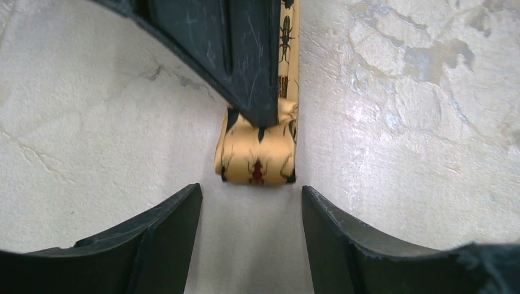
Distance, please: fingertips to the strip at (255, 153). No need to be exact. 3 cm
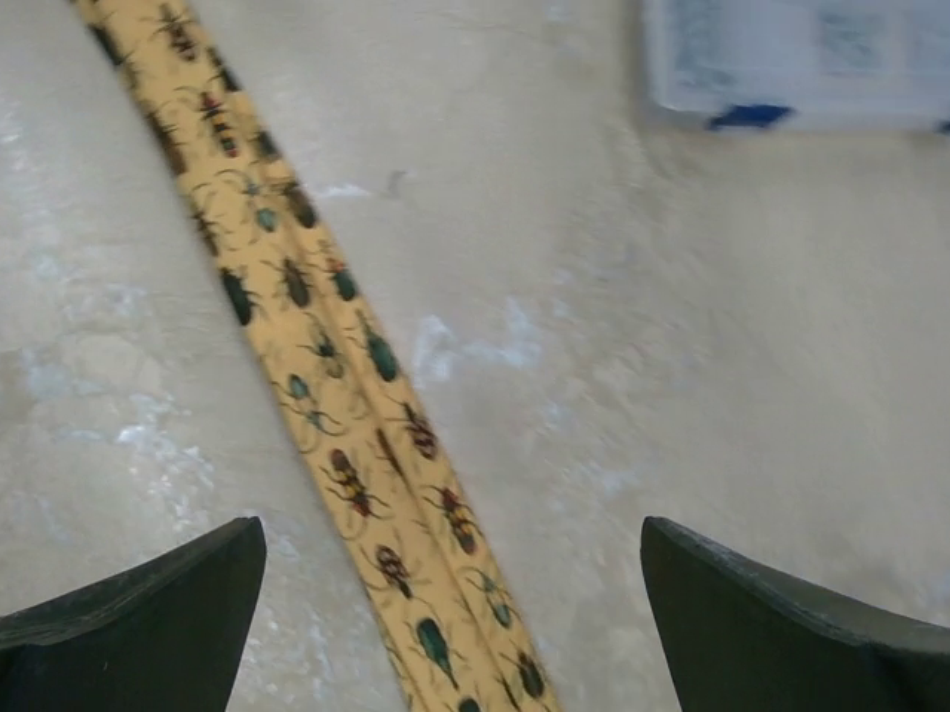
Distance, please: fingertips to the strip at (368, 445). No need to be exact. 13 cm
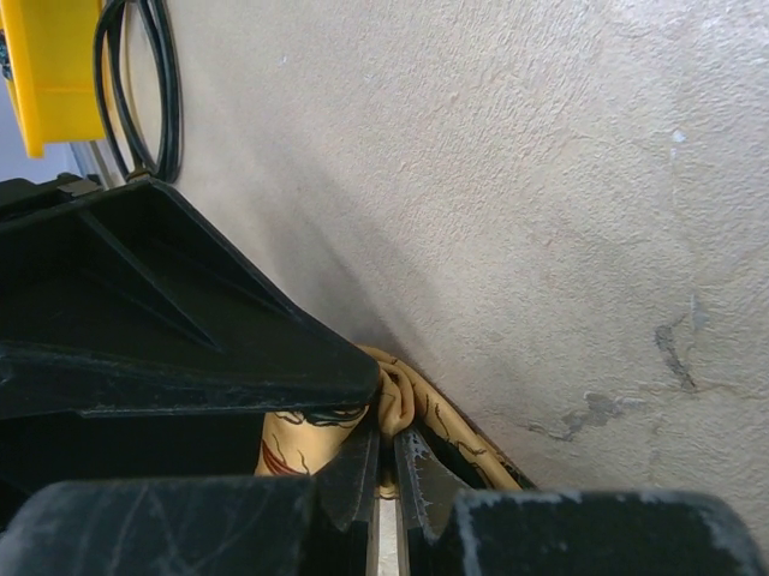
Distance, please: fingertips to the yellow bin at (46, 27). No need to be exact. 41 cm
